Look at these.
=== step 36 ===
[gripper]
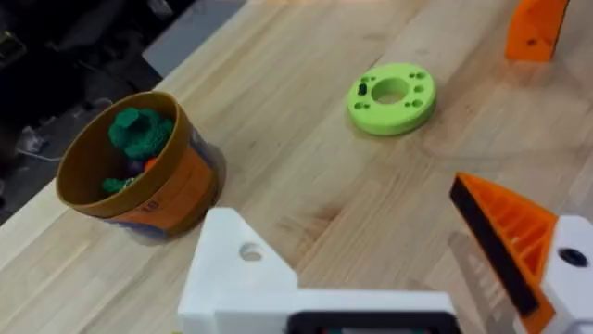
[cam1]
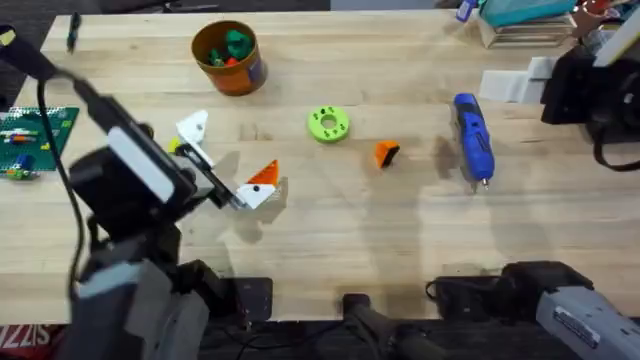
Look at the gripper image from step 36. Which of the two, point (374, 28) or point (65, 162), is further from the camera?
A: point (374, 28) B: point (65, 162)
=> A: point (374, 28)
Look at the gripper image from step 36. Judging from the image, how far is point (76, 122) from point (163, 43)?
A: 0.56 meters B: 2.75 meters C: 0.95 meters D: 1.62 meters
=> D: 1.62 meters
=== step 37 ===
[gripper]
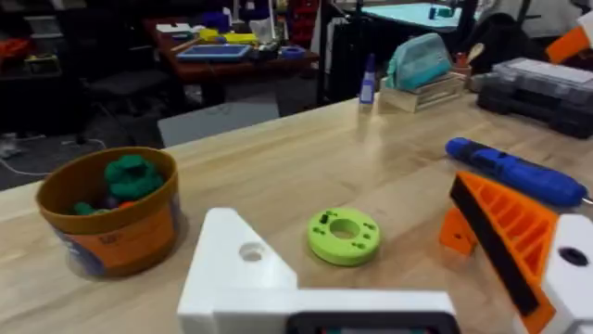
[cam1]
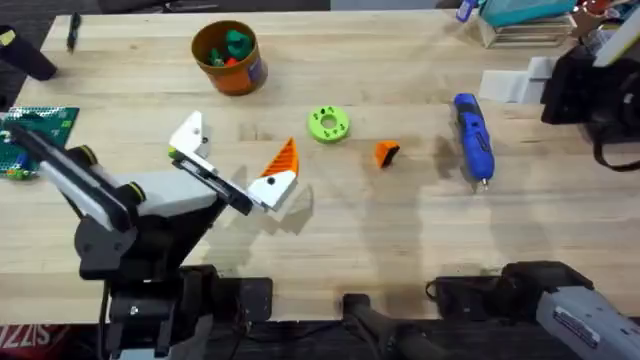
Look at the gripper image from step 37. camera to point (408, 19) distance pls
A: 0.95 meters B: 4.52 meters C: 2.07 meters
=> C: 2.07 meters
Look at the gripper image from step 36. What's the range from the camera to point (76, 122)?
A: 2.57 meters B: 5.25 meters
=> A: 2.57 meters
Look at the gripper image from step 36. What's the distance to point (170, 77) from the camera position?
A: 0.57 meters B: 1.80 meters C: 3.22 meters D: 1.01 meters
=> A: 0.57 meters
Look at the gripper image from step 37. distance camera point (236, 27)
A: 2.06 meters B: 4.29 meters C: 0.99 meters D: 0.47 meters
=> A: 2.06 meters
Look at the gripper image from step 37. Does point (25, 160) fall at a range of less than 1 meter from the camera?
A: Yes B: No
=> B: No
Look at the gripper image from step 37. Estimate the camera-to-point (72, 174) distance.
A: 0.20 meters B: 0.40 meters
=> B: 0.40 meters
